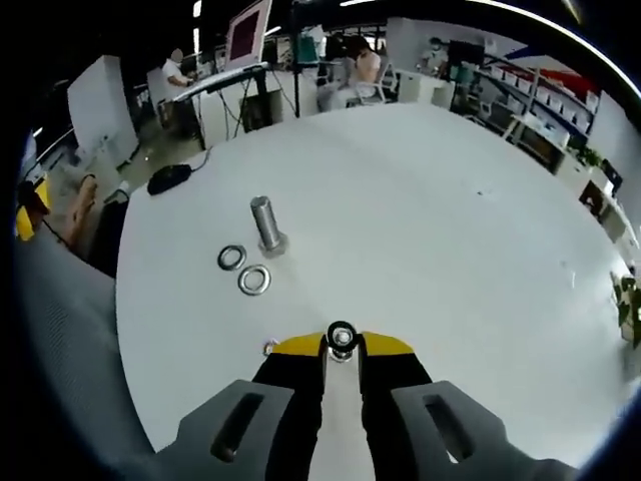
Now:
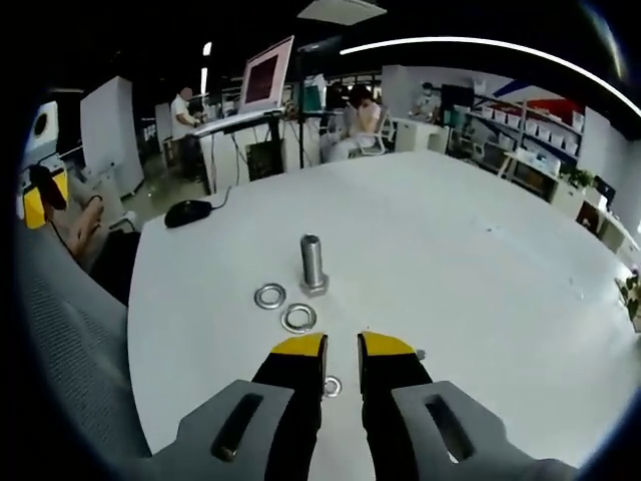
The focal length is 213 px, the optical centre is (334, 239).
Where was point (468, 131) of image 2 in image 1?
[475, 89]
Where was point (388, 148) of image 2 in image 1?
[390, 98]
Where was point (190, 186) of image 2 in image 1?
[187, 144]
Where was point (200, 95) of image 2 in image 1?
[194, 54]
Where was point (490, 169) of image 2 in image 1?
[495, 129]
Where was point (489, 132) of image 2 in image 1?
[497, 92]
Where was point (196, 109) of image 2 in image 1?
[190, 69]
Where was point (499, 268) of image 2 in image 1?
[484, 237]
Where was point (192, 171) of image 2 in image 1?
[188, 130]
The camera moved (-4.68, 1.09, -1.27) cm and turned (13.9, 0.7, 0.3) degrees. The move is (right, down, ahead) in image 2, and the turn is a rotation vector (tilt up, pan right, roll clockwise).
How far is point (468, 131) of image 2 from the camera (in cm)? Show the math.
Same point in image 1: (475, 89)
Lens distortion: too large to triangulate
Estimated depth ≈ 392.5 cm
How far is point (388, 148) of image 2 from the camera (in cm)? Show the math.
Same point in image 1: (390, 98)
Lens distortion: too large to triangulate
Estimated depth ≈ 335.4 cm
